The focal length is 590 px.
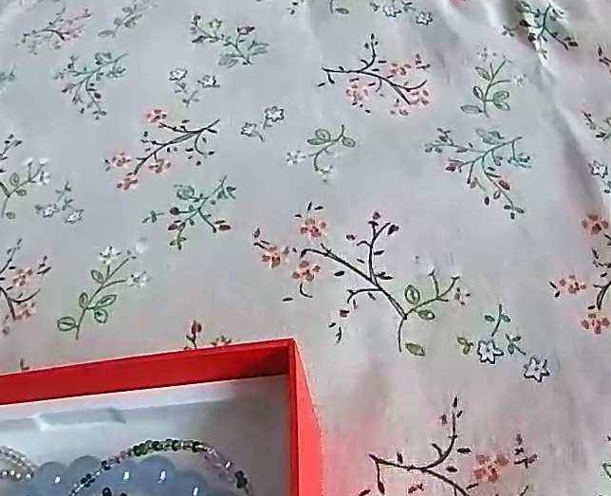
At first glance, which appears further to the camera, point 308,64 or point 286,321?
point 308,64

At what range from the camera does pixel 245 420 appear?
0.503 feet

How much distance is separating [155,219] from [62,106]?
0.114m

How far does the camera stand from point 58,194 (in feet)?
0.943

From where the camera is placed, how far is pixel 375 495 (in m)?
0.173

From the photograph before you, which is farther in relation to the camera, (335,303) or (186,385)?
(335,303)

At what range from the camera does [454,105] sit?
27.5 centimetres

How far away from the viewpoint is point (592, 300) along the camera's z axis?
0.202m

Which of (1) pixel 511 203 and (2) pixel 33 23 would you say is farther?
(2) pixel 33 23

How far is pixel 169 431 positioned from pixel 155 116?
0.195m

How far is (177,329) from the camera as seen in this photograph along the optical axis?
0.734 ft

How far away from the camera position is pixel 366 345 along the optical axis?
8.19 inches

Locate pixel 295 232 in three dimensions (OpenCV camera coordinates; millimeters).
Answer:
(-4, -6, 241)

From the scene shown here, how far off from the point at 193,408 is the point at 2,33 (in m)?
0.356

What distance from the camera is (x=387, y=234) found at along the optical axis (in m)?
0.234

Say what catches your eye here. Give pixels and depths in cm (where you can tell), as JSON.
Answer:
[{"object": "red box", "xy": [59, 379], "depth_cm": 16.1}, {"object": "thin multicoloured bead string", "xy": [201, 450]}]

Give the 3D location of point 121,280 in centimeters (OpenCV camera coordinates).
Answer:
(-7.8, 1.3, 24.3)

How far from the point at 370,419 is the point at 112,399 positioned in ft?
0.280
